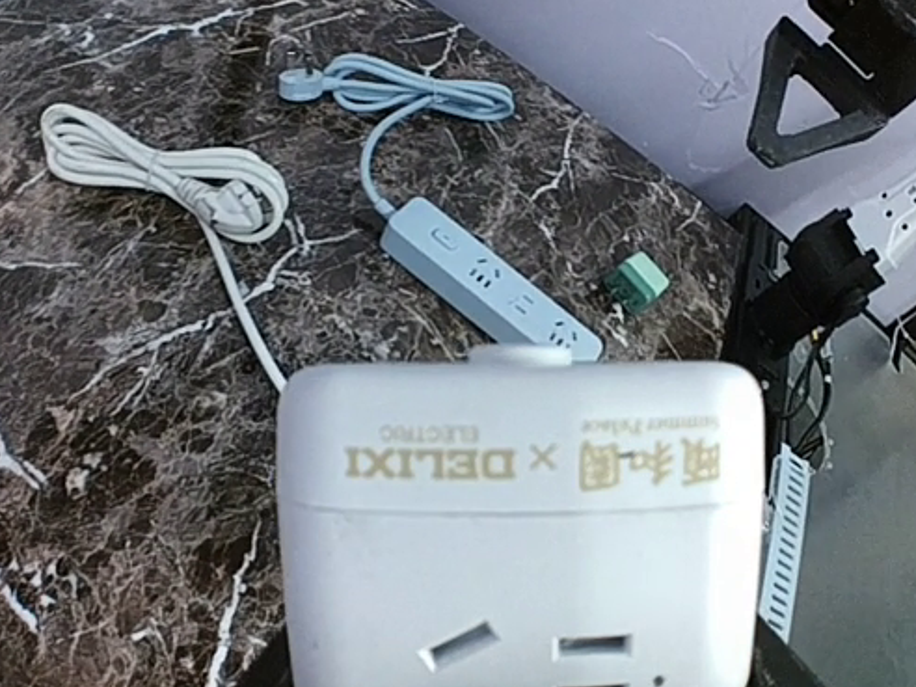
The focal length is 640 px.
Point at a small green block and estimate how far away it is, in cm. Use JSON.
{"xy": [635, 282], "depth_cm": 52.2}
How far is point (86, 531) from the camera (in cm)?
24.8
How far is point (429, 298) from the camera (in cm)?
44.0
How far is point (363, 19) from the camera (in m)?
0.60
